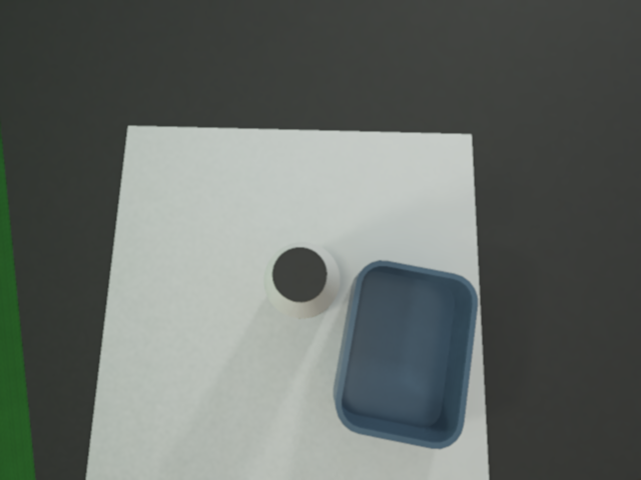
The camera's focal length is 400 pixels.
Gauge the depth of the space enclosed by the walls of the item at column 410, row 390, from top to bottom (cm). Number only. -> 3.7
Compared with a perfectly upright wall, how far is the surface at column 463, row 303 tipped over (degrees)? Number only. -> 0
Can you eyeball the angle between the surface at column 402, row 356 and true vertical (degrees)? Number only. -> 90
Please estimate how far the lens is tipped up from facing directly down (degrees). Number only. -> 11
